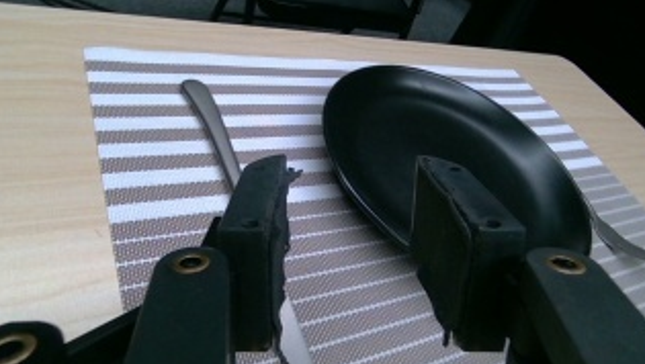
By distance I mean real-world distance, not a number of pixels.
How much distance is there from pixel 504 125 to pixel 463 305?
33.8 cm

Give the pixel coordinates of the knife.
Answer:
(209, 119)

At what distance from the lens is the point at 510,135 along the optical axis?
0.38 meters

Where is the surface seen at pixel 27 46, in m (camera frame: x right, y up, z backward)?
(-0.195, 0.090, -0.287)

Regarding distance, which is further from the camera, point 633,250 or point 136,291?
point 633,250

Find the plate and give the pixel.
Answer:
[435, 142]

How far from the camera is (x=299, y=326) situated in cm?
22.6

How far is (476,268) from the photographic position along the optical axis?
7.6cm

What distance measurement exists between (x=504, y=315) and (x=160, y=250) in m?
0.19

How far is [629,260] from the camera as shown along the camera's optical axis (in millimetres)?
357

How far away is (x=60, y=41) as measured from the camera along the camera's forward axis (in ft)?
0.99

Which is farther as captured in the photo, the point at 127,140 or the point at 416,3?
the point at 416,3

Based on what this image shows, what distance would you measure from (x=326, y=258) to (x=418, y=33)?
190.1 cm

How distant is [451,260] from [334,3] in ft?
3.27

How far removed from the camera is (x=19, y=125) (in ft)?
0.81

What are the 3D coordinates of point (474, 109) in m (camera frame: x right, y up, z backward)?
(0.131, 0.063, -0.385)

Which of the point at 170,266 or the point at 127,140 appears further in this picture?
the point at 127,140

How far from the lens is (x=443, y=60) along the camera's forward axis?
47.9cm

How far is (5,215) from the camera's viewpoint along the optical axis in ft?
0.69
